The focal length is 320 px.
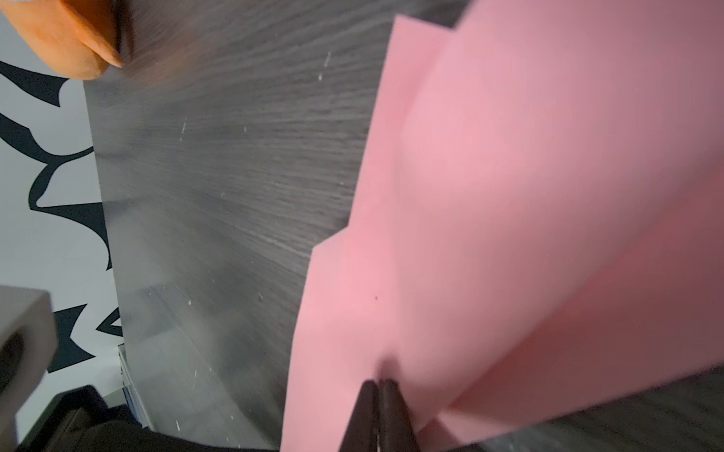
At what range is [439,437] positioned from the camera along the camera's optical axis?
8.4 centimetres

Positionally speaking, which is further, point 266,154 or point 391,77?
point 266,154

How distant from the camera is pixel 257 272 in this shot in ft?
0.49

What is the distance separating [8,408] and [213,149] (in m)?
0.11

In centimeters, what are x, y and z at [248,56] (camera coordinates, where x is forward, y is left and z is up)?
(12.6, 4.4, 6.2)

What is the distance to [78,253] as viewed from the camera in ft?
1.90

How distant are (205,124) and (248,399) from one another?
0.14m

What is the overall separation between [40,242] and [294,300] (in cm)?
63.5

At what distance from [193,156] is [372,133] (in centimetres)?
14.6

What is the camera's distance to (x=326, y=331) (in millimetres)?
113

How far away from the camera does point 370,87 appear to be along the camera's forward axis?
83 millimetres

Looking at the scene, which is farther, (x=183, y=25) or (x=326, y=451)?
(x=183, y=25)

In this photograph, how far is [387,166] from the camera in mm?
81

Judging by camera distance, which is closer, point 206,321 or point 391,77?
point 391,77

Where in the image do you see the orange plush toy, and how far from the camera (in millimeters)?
(69,30), 241 millimeters

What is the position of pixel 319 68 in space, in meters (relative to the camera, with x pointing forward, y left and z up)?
(0.097, 0.013, 0.045)

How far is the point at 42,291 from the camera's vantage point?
0.346 feet

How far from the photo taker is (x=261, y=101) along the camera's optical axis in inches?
4.92
